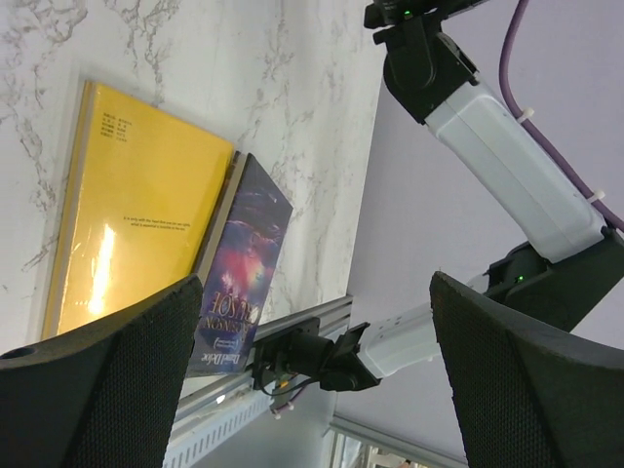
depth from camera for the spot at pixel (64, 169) It's roughly 246 millimetres from the lens.
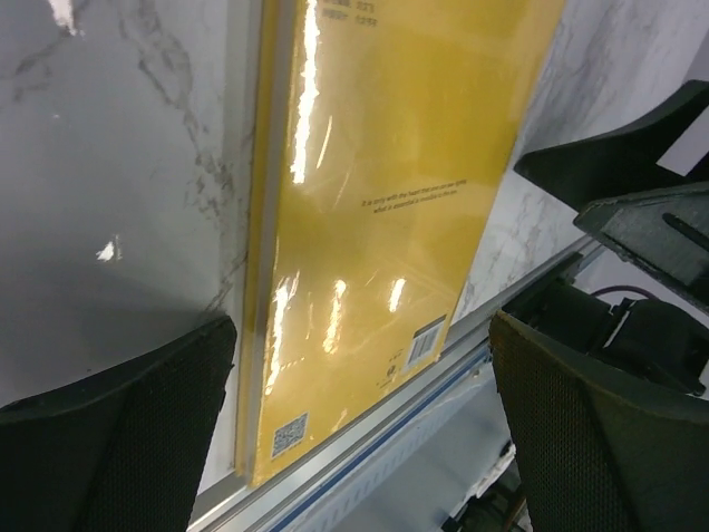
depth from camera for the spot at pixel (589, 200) It's roughly 283 millimetres from the lens.
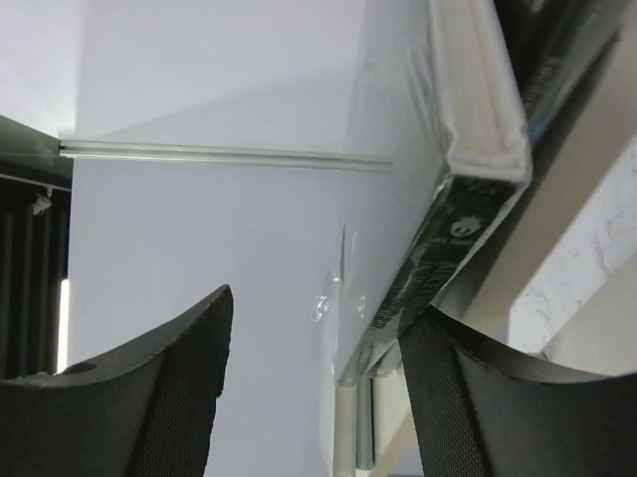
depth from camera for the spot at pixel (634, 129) It's roughly 84 millimetres from the lens.
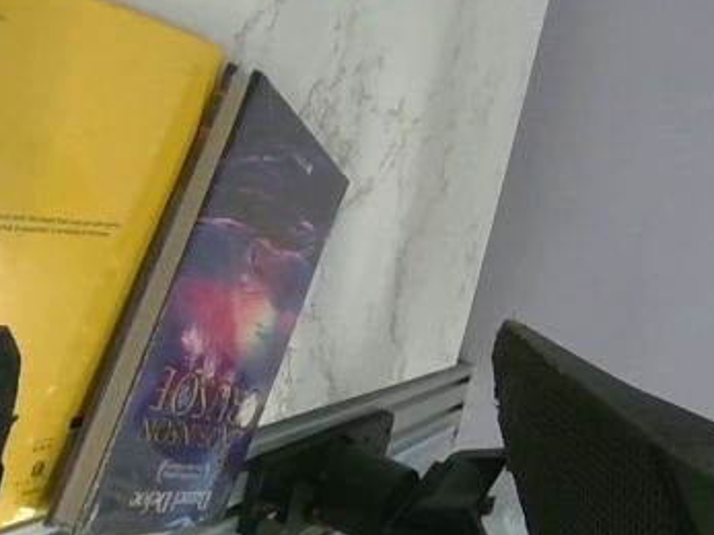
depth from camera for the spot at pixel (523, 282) It's roughly 841 millimetres from the lens.
